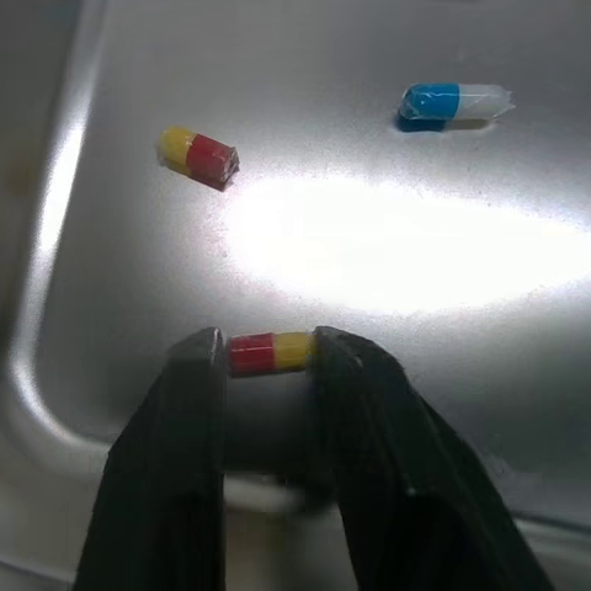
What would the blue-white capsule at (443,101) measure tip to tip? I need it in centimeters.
2.3 cm

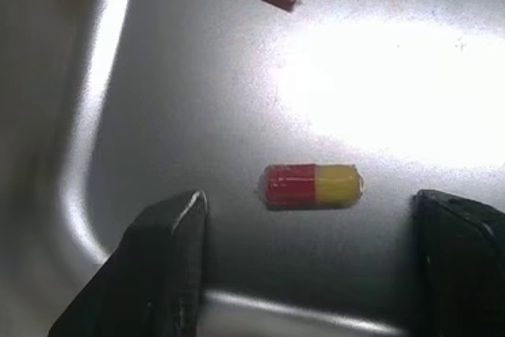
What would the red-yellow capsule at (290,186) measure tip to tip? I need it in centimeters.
1.8 cm

